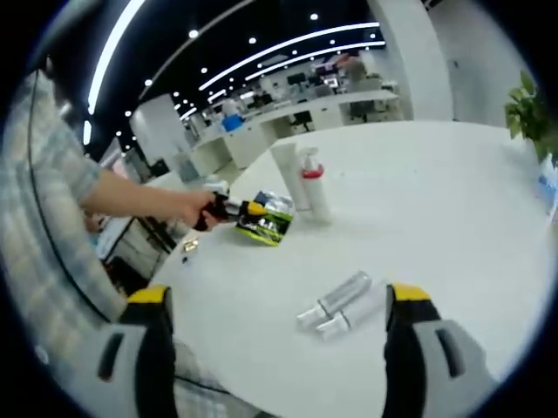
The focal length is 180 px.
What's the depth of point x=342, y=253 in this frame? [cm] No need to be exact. About 31 cm
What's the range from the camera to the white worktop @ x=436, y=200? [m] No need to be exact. About 0.30 m
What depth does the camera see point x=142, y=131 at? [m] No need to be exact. About 3.26 m
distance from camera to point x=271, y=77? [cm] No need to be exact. About 455 cm
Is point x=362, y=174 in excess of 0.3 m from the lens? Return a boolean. True
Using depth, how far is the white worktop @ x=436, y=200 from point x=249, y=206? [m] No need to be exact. About 0.44 m
